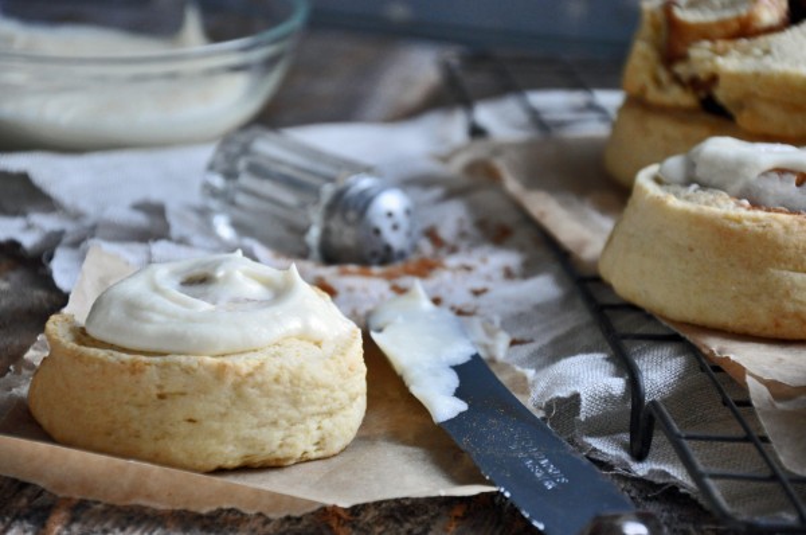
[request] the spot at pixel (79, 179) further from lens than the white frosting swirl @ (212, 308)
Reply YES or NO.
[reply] YES
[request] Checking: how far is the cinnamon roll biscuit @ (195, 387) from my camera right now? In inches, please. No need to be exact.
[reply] About 15 in
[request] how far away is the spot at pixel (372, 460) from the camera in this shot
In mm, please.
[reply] About 391 mm
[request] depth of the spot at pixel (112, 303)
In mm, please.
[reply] About 393 mm
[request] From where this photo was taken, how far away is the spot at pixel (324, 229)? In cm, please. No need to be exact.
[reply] About 54 cm
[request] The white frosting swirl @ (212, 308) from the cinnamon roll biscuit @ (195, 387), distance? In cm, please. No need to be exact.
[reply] About 2 cm
